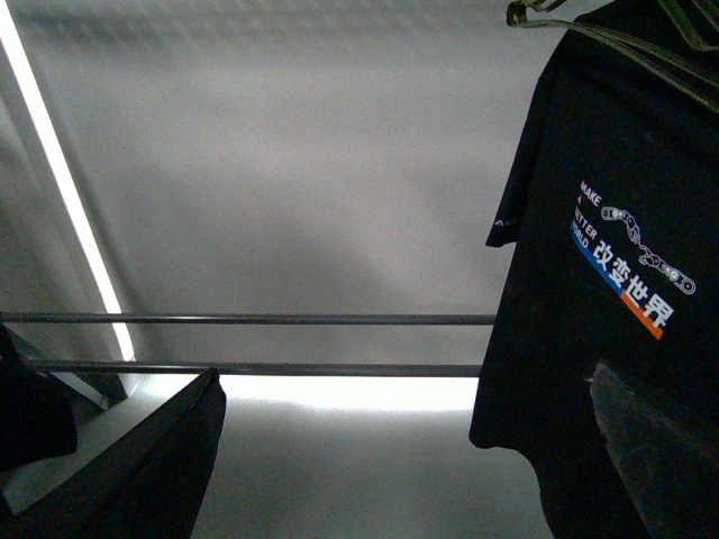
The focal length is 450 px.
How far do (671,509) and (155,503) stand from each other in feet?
0.289

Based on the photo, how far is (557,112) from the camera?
587 millimetres

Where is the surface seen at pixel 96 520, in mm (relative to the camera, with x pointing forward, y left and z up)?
(59, 35, -33)

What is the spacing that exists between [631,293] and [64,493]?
1.908ft

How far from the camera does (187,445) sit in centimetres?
8.1

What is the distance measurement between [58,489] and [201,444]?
0.087ft

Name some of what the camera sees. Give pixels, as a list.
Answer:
- shiny coat hanger [579, 27]
- black T-shirt [551, 337]

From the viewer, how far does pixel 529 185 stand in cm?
65.7

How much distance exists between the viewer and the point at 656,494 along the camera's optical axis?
0.080 meters

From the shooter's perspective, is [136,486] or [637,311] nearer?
[136,486]

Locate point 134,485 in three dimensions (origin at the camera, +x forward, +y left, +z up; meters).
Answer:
(0.067, 0.034, -0.032)

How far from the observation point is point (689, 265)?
1.435 feet

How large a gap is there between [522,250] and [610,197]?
16.6 cm

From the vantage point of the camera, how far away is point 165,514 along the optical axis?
76 mm

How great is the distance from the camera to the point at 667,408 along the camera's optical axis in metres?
0.080

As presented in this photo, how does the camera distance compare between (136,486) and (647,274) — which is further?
(647,274)

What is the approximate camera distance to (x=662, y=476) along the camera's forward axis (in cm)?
7.9

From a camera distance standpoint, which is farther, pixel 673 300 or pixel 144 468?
pixel 673 300
